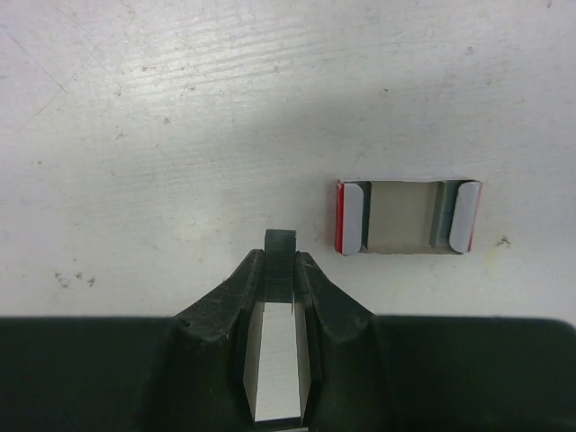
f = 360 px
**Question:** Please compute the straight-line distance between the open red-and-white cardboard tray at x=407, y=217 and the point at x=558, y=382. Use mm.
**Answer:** about 162 mm

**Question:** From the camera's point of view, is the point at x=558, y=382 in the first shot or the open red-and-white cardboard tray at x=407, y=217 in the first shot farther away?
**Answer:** the open red-and-white cardboard tray at x=407, y=217 in the first shot

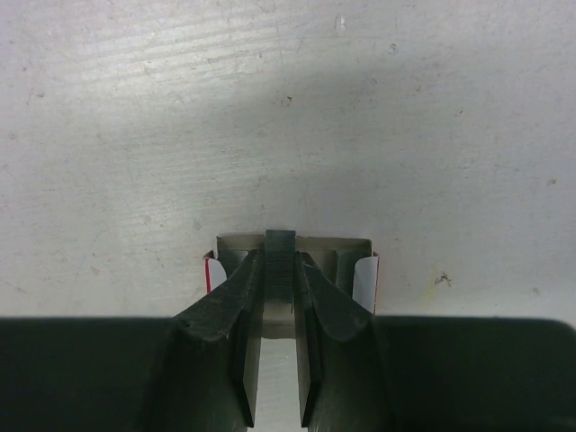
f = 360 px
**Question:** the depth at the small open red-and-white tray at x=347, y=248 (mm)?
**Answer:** about 154 mm

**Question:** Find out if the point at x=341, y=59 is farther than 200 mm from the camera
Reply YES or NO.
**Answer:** NO

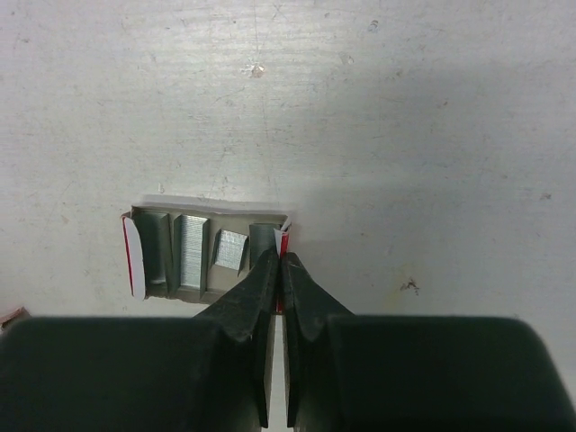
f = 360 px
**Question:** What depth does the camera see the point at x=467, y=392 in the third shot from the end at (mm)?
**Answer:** about 30 mm

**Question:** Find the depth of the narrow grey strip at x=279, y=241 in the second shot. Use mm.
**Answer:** about 148 mm

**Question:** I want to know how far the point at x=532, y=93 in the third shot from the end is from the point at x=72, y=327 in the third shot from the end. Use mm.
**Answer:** about 206 mm

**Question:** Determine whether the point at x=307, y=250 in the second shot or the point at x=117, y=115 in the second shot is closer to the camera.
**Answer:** the point at x=117, y=115 in the second shot

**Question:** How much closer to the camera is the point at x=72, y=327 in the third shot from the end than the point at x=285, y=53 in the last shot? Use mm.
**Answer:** 92 mm

